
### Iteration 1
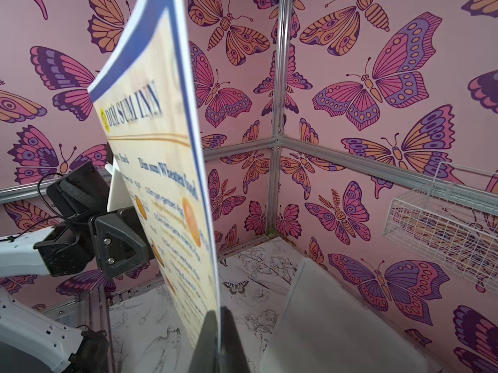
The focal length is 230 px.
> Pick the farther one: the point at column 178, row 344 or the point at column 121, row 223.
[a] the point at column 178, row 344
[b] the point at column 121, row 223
[a] the point at column 178, row 344
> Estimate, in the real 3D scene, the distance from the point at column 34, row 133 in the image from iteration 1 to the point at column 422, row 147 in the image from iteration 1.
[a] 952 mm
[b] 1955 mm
[a] 952 mm
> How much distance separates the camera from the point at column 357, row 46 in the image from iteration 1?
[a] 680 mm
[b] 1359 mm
[a] 680 mm

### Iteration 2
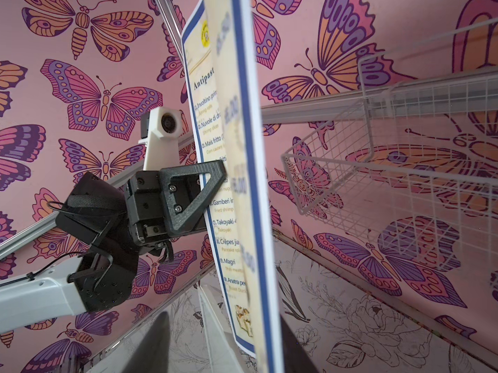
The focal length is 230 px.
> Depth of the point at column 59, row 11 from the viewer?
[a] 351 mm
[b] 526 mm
[b] 526 mm
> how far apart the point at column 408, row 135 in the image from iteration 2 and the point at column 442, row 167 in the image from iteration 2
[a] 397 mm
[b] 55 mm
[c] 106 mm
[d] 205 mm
[b] 55 mm
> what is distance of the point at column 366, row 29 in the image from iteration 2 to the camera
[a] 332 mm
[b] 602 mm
[a] 332 mm
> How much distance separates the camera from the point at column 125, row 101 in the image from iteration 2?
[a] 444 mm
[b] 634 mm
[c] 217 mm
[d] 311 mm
[b] 634 mm
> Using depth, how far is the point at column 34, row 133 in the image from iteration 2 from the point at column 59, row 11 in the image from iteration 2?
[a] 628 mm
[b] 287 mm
[b] 287 mm
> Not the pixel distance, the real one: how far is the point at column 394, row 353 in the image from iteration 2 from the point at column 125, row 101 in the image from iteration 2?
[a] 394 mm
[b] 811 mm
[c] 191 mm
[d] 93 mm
[b] 811 mm
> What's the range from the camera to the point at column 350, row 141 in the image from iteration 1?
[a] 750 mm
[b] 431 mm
[a] 750 mm
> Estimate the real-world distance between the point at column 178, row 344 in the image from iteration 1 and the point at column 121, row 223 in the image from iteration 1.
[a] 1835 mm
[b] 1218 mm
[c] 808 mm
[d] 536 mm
[d] 536 mm
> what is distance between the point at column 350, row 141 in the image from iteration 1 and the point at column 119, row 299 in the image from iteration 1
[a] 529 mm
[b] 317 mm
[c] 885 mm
[c] 885 mm
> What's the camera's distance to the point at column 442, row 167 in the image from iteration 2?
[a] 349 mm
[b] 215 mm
[a] 349 mm
